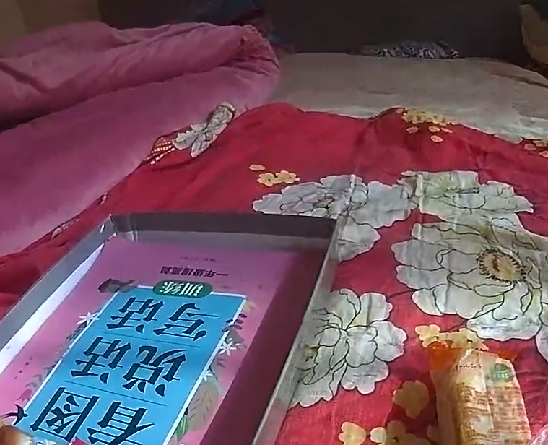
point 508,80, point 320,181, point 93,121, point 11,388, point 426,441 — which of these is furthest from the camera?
point 508,80

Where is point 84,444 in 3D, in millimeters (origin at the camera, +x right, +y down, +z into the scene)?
(-103, 117, 201)

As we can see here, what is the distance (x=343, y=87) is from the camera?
1085 mm

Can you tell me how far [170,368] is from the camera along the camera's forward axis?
26.4 centimetres

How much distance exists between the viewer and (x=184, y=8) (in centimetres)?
209.2

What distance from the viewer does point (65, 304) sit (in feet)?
1.13

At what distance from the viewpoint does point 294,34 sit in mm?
2006

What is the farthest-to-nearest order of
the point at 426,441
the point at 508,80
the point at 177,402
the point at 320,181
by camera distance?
the point at 508,80 > the point at 320,181 > the point at 177,402 > the point at 426,441

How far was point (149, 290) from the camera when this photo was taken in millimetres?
345

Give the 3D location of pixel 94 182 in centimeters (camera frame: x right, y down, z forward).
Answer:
(-22.5, -6.0, 53.6)

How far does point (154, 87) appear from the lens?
0.81 meters

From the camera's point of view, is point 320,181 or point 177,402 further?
point 320,181

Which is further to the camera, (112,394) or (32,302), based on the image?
(32,302)

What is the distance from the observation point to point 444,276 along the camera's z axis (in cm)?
31.7

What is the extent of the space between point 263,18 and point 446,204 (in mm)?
1826

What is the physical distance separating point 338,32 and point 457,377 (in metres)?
2.01

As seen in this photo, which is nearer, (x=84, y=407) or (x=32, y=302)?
(x=84, y=407)

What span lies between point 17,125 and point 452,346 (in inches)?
31.85

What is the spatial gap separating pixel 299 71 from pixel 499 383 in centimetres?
132.4

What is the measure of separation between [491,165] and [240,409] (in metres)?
0.45

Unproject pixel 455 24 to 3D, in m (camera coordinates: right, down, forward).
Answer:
(0.814, -0.936, 1.744)

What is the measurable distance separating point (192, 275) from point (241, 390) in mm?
133

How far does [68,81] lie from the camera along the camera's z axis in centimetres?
75.3
